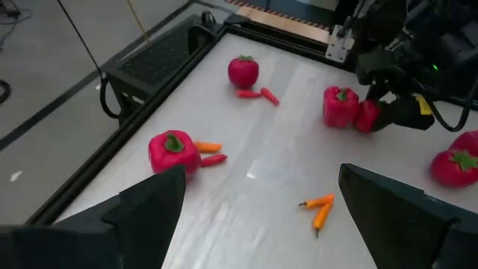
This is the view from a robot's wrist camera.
How much reach is still needed along the approach axis to get level with the red pepper near <340, 98> in millimetres?
about 360 millimetres

Does the red chili near <216, 159> lie closer than 200 millimetres to the tips of the claw?
no

How much distance separates the camera from the red tomato near <243, 68> in millimetres?
about 504 millimetres

Tell me which way, left or right, the TCP should go for the red pepper near <340, 98>.
right

Exercise: find the lateral displacement from the fingertips to the red tomato near <243, 68>. Use millimetres.
7 millimetres to the left

Tell me the up/down offset of the red tomato near <243, 68> relative to the end effector's line of sight in the wrist image. Use millimetres.
18 millimetres up

